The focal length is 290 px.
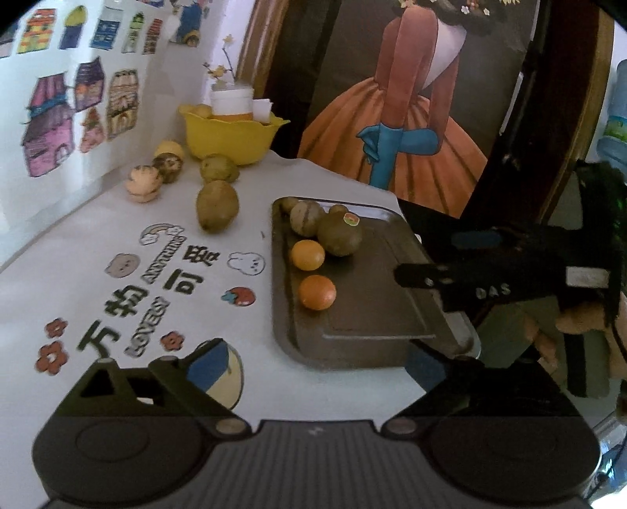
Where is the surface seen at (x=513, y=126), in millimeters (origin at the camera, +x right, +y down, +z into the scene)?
(651, -480, 707)

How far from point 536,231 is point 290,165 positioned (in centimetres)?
51.1

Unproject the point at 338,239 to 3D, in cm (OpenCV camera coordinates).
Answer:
(2.6, -3.6, 32.8)

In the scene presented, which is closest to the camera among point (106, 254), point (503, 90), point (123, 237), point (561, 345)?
point (561, 345)

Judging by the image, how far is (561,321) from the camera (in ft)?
0.497

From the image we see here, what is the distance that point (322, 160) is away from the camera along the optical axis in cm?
85.9

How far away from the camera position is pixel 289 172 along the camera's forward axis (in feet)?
1.835

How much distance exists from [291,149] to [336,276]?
65.4 cm

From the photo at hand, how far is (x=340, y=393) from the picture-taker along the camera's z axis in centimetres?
20.4

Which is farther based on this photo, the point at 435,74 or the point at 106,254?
the point at 435,74

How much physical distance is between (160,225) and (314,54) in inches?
26.91

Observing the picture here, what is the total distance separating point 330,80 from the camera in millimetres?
704

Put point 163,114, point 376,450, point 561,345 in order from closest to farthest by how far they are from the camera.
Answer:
1. point 376,450
2. point 561,345
3. point 163,114

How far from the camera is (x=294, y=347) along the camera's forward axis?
8.48 inches

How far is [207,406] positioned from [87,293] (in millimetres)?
219

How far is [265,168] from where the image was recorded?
54.6 cm

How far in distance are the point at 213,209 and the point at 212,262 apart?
0.210 feet

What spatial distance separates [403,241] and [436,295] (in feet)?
0.371

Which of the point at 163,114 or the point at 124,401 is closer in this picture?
the point at 124,401

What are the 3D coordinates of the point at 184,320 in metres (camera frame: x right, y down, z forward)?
(-0.107, 0.040, 0.219)

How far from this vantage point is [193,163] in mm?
485

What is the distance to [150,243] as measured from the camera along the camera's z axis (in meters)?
0.282

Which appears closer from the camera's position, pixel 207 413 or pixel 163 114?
pixel 207 413
